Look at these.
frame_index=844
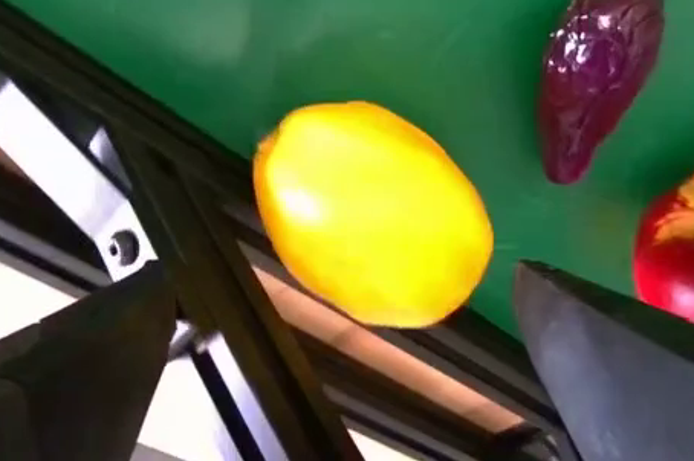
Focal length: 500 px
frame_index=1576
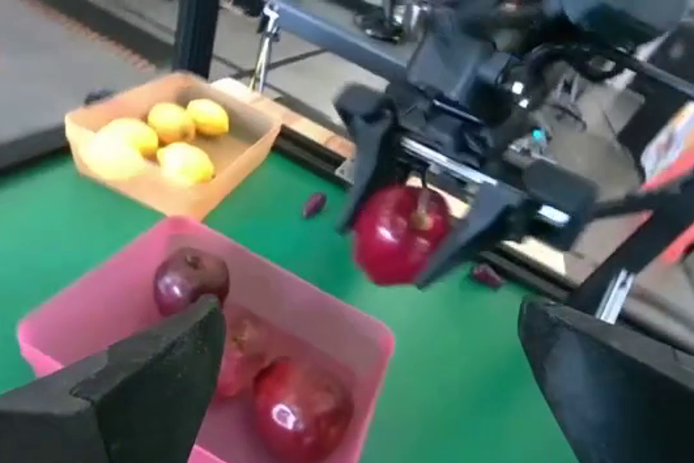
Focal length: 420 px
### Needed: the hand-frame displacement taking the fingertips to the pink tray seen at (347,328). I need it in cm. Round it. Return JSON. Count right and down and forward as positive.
{"right_cm": 0, "down_cm": 17, "forward_cm": 27}

